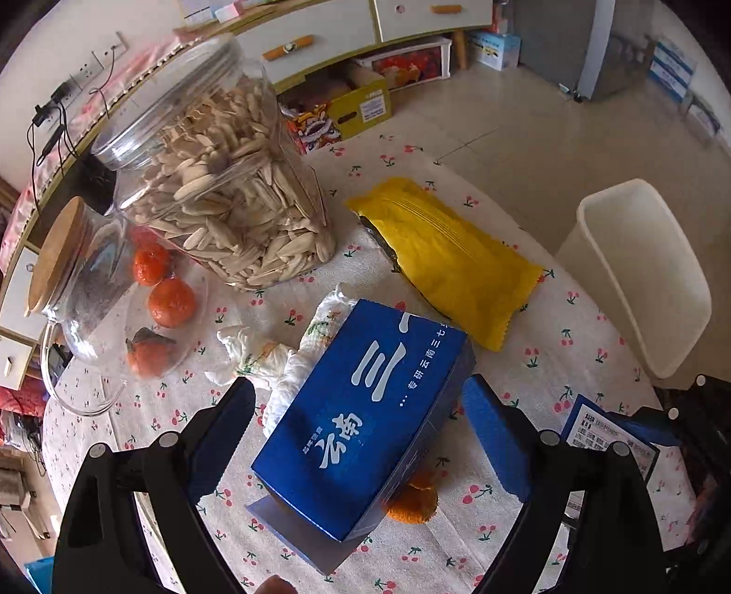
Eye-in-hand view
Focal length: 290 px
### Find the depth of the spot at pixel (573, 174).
Looks like 56.0cm.

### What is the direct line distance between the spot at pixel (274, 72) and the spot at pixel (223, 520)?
Around 77.4cm, point to point.

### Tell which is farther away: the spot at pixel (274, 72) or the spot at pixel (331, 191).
The spot at pixel (274, 72), I'd say.

